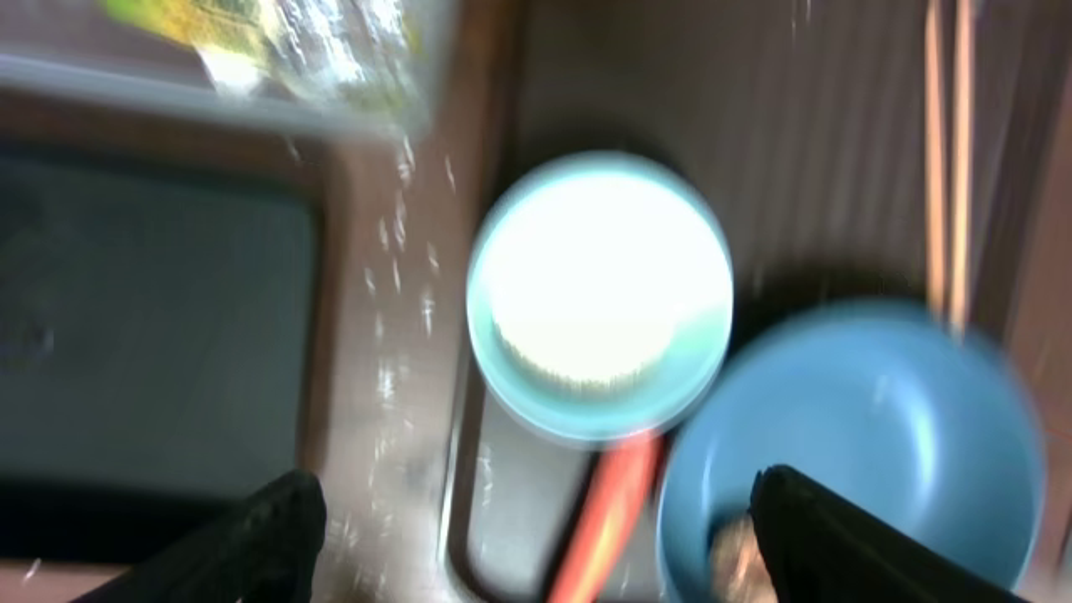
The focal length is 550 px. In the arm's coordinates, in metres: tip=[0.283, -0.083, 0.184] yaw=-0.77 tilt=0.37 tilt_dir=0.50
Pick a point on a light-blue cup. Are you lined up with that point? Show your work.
Light-blue cup: pixel (649, 404)
Where the gripper would land: (496, 337)
Gap right in the image ≈ 0.072 m
Gap up in the image ≈ -0.031 m
Image right, in the arm's axes = (cos(yaw), sin(yaw)) = (cos(-0.77), sin(-0.77)) = (0.718, -0.696)
Image up, in the arm's axes = (-sin(yaw), cos(yaw)) = (0.696, 0.718)
Move = gap right * image right + gap up * image up = 0.072 * (0.718, -0.696) + (-0.031) * (0.696, 0.718) = (0.030, -0.072) m
Target = tip + move = (0.283, -0.083) + (0.030, -0.072) = (0.313, -0.155) m
Distance to move = sqrt(0.030^2 + (-0.072)^2) = 0.078 m
Lined up (within 0.02 m)? 0.078 >= 0.02, so no
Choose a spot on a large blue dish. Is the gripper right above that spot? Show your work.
Large blue dish: pixel (868, 402)
Where the gripper would land: (496, 337)
Gap right in the image ≈ 0.211 m
Gap up in the image ≈ -0.043 m
Image right, in the arm's axes = (cos(yaw), sin(yaw)) = (cos(-0.77), sin(-0.77)) = (0.718, -0.696)
Image up, in the arm's axes = (-sin(yaw), cos(yaw)) = (0.696, 0.718)
Move = gap right * image right + gap up * image up = 0.211 * (0.718, -0.696) + (-0.043) * (0.696, 0.718) = (0.122, -0.178) m
Target = tip + move = (0.283, -0.083) + (0.122, -0.178) = (0.405, -0.261) m
Distance to move = sqrt(0.122^2 + (-0.178)^2) = 0.216 m
Lined up (within 0.02 m)? 0.216 >= 0.02, so no
